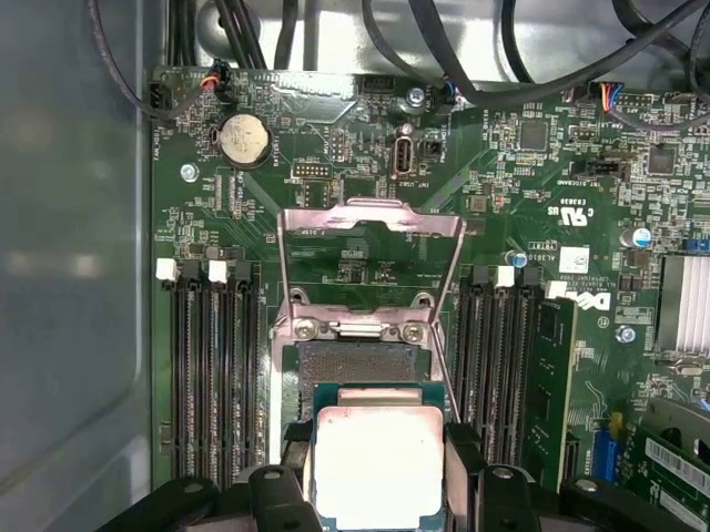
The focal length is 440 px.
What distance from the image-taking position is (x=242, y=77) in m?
0.184

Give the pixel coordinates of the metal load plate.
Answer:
(369, 227)

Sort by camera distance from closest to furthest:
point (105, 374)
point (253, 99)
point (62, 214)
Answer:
1. point (62, 214)
2. point (105, 374)
3. point (253, 99)

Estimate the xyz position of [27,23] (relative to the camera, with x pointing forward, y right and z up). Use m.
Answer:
(0.113, -0.085, 0.065)

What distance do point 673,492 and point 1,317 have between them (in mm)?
223

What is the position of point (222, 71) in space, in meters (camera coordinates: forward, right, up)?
(0.169, -0.051, 0.077)

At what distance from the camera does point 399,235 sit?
7.57 inches

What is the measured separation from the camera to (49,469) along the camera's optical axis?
13.1cm

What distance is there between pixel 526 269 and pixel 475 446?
0.263 ft

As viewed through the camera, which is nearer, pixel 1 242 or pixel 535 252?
pixel 1 242

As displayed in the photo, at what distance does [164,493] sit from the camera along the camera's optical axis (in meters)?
0.097

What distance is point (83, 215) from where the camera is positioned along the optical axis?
14.3cm

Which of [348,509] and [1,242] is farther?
[348,509]

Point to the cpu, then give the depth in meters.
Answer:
(377, 471), 0.140 meters

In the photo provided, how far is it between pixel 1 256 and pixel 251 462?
0.133 metres

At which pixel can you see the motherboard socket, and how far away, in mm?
[357,371], 192 mm

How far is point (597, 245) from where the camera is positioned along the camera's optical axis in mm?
195

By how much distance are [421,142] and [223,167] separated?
0.085 metres

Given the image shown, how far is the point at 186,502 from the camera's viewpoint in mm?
95

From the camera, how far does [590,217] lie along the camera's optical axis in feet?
0.636
